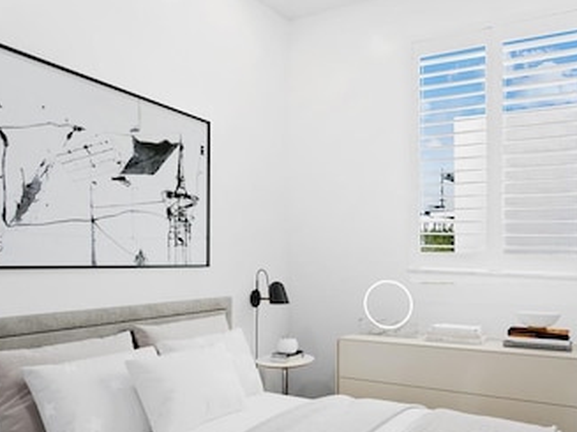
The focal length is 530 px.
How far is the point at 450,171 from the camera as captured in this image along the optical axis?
349 cm

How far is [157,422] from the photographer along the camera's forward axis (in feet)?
6.76

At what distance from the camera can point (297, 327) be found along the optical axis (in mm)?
3980

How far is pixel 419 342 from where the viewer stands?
308 centimetres

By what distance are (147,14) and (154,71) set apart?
0.29m

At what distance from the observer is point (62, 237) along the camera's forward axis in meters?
2.47

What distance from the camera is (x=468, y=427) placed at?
192 cm

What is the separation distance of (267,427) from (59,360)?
33.5 inches

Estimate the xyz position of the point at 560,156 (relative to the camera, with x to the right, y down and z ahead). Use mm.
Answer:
(1664, -362, 3103)

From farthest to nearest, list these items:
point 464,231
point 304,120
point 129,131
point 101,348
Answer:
point 304,120
point 464,231
point 129,131
point 101,348

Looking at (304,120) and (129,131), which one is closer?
(129,131)

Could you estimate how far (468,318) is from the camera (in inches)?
131

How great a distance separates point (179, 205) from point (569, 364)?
229 centimetres

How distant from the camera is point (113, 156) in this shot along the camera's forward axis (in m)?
2.71

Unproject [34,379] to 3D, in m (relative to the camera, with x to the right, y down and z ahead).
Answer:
(-0.89, 0.59, 1.95)

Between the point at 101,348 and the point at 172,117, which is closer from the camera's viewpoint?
the point at 101,348

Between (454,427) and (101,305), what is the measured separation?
172 cm

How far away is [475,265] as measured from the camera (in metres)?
3.35

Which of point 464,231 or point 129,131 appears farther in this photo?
point 464,231

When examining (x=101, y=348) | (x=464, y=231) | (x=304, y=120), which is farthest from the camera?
(x=304, y=120)

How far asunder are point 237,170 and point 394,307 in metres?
1.43

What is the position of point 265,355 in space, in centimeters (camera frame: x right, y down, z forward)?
(-15, 99, 373)

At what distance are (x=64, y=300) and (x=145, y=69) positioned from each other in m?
1.27
